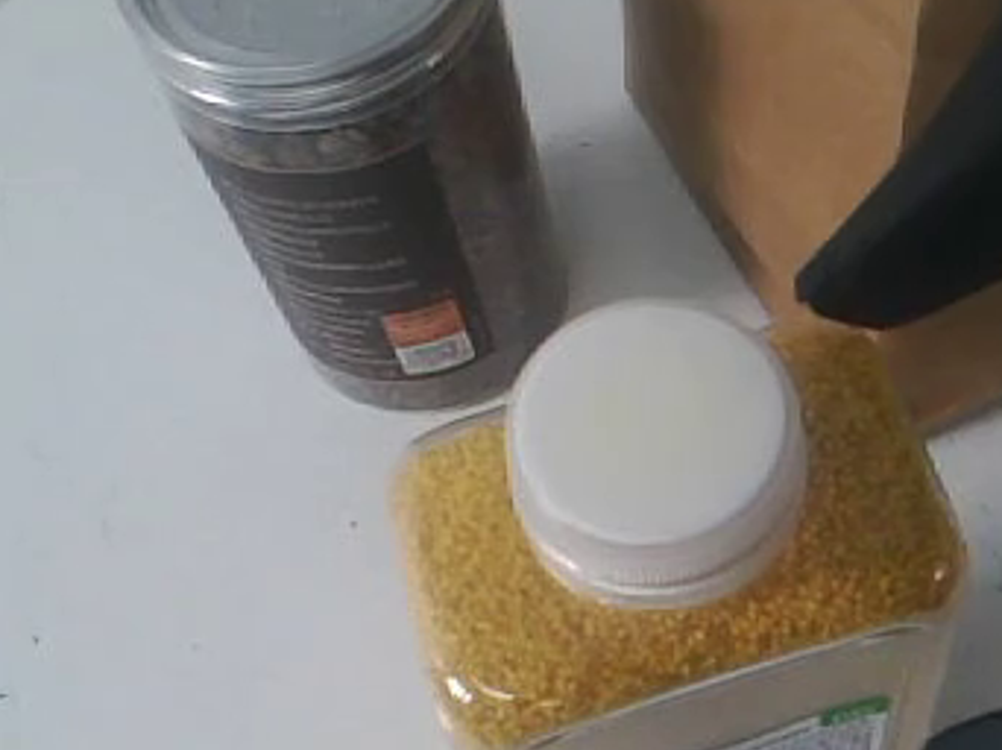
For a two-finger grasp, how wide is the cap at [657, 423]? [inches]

The cap at [657, 423]: about 1.5 in.

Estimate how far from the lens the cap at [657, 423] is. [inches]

Its depth is about 7.3 in.

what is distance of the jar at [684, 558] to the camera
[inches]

It's roughly 7.1 in from the lens.

